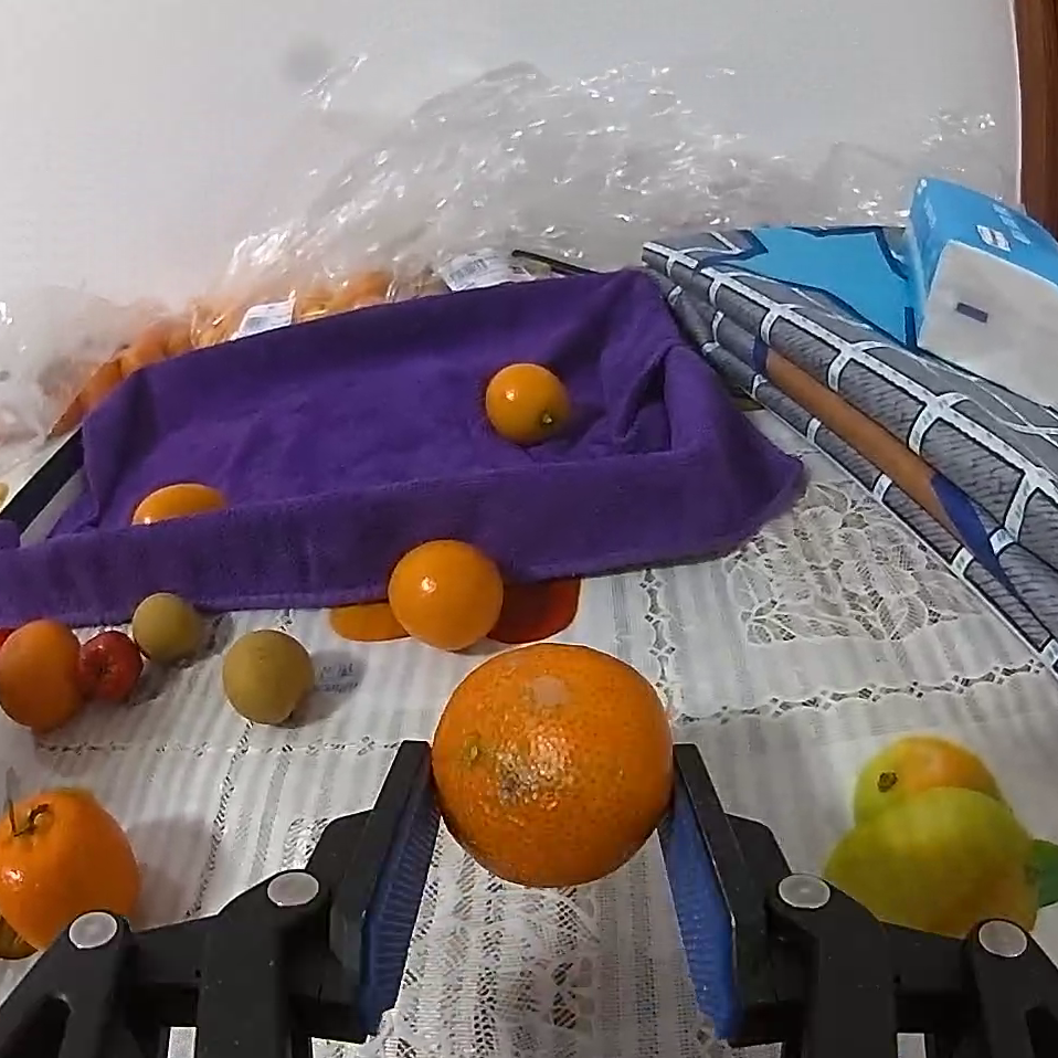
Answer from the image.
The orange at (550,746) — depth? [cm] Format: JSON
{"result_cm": 9.8}
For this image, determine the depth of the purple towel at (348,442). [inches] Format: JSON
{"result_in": 11.9}
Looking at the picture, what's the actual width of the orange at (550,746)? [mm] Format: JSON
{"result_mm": 38}
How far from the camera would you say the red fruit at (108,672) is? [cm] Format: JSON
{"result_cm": 19.2}
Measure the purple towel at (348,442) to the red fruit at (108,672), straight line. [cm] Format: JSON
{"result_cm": 15.6}
